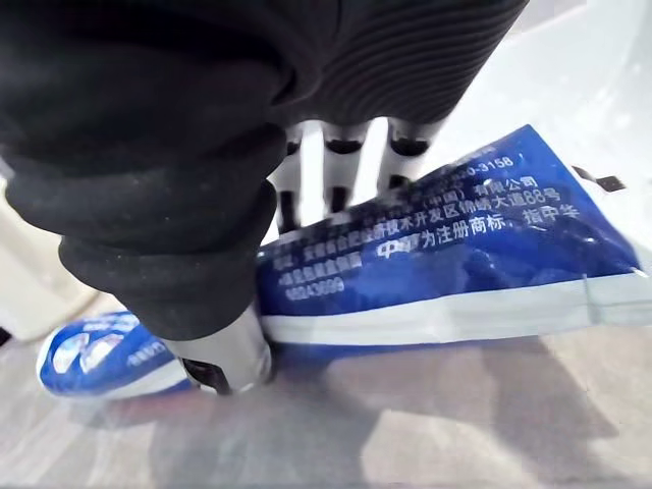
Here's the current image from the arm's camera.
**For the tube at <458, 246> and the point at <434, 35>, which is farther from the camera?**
Out of the tube at <458, 246> and the point at <434, 35>, the one further from the camera is the tube at <458, 246>.

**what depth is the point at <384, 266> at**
The distance from the camera to the point at <384, 266> comes out to 9.7 cm.

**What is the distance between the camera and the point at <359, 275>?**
The point at <359, 275> lies at roughly 10.0 cm from the camera.

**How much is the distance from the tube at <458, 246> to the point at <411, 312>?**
The point at <411, 312> lies at a distance from the tube at <458, 246> of about 2.6 cm.

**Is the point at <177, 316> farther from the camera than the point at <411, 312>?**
No.

